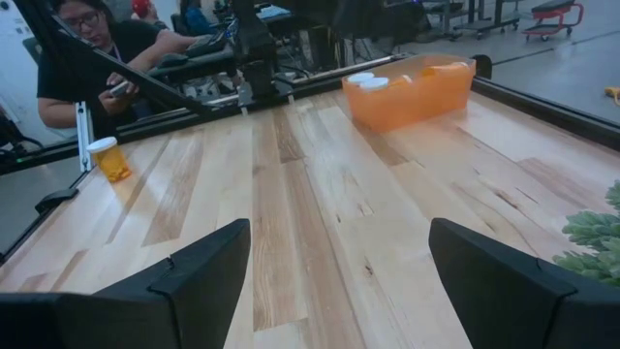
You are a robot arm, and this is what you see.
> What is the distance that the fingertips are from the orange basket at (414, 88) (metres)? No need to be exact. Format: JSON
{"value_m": 0.42}
